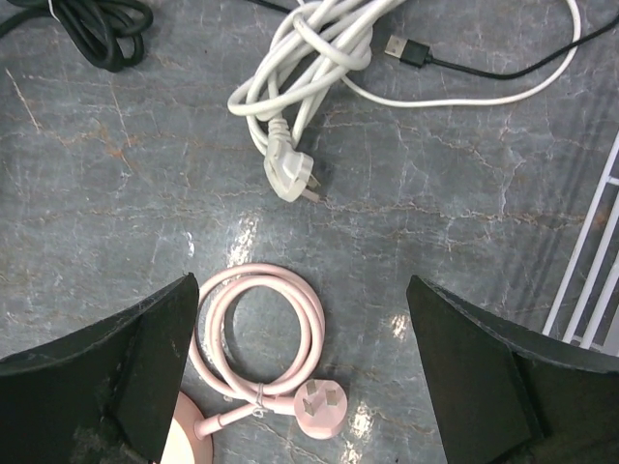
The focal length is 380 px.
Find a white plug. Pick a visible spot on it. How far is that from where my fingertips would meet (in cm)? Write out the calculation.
Where the fingertips would meet: pixel (302, 285), depth ≈ 14.9 cm
White plug: pixel (288, 166), depth ≈ 25.1 cm
Forward = object depth - fingertip depth = 25.1 - 14.9 = 10.2 cm
Right of the fingertips ≈ -1.1 cm
Down from the fingertips ≈ -6.5 cm
Straight-line distance = √(forward² + right² + down²) = √(10.2² + (-1.1)² + (-6.5)²) = 12.1 cm
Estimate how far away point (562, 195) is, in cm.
25.2
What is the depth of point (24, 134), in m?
0.33
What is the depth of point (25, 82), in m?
0.33
